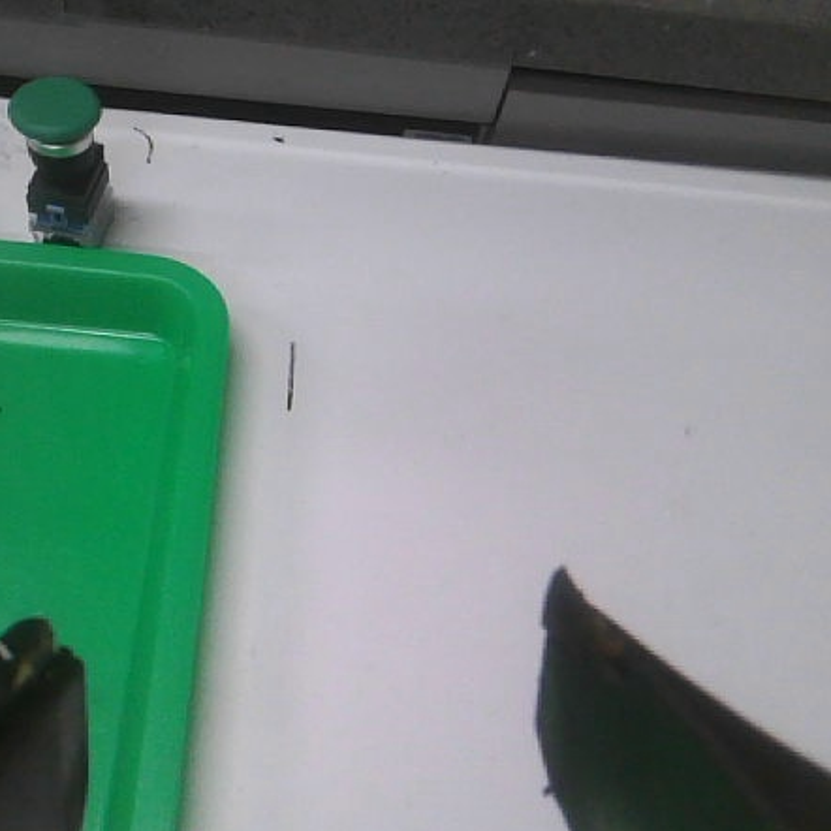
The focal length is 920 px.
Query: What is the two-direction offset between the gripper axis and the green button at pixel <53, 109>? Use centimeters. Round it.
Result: left by 10 centimeters, up by 6 centimeters
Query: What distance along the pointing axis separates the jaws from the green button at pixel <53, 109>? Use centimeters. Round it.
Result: approximately 31 centimeters
